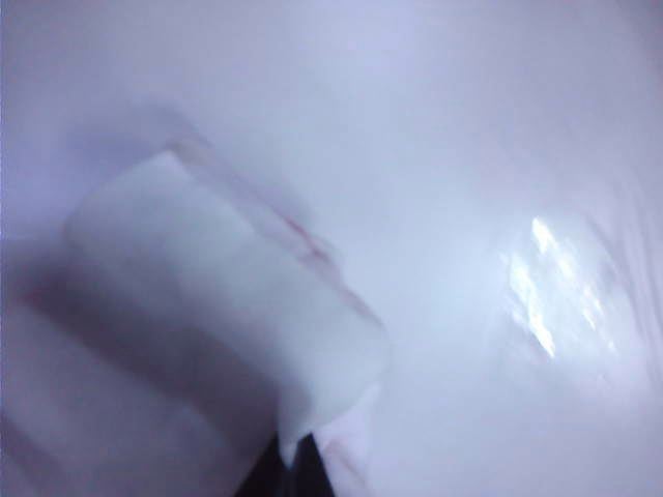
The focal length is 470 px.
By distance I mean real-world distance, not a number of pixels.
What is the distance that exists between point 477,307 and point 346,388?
5.1 cm

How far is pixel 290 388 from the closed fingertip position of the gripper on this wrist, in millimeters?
36

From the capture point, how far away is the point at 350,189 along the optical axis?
0.14 m

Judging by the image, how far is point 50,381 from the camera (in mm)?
117

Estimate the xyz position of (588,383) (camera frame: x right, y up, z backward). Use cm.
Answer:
(9.4, -5.0, -17.8)

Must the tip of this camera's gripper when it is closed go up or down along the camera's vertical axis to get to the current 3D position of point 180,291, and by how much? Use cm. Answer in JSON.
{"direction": "up", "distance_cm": 2.7}

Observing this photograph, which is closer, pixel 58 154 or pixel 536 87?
pixel 58 154

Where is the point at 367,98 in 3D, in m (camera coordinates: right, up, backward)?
(0.008, 0.045, -0.139)

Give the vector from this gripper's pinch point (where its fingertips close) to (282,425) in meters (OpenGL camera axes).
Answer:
(-0.006, -0.009, -0.032)

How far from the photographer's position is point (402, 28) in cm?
14.5

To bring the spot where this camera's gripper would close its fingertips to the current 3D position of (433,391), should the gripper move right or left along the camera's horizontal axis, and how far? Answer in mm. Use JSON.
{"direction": "right", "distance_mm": 38}

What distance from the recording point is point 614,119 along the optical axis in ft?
0.61

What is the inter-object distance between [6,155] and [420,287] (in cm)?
11.1

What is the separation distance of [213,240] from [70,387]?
51 millimetres

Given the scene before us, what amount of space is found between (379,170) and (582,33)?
0.11 meters

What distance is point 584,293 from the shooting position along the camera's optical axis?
177 mm

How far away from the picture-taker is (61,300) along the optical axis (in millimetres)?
116

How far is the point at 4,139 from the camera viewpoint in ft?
0.33

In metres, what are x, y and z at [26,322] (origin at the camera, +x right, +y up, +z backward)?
(-0.076, -0.018, -0.115)

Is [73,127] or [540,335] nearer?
[73,127]

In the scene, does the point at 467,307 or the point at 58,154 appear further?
the point at 467,307

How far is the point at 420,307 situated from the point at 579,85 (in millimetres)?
107

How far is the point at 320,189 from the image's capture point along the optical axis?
132mm

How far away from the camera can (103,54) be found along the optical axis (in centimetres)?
11.0

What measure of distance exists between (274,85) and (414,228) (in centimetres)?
5.9
